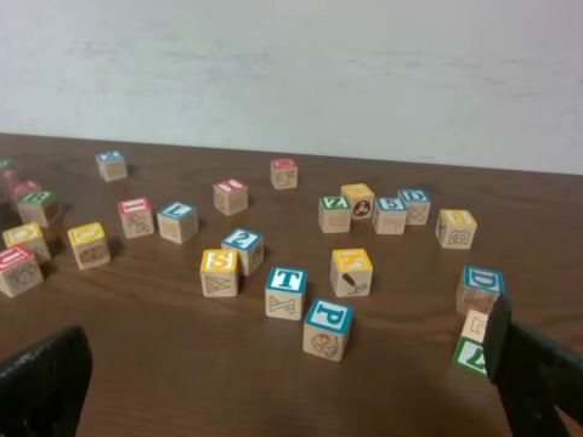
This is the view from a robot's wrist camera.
1. Ranked by vertical place in the image, with rank 1 nearest the top edge, which of the block at (328, 319) or the yellow-faced cube at (454, 231) has the lower-numbered rank?
the yellow-faced cube
2. After a quarter turn counterclockwise, is the block at (328, 319) below or above the yellow-faced cube at (454, 231)?
below
3. If a text caption were centered exactly between the yellow-faced cube at (454, 231) and the block at (328, 319), on which side of the caption would the yellow-faced cube at (454, 231) be: left or right?
right
4. If your eyes travel up the frame, which of the block at (328, 319) or the yellow-faced cube at (454, 231) is the final one they meet?
the yellow-faced cube
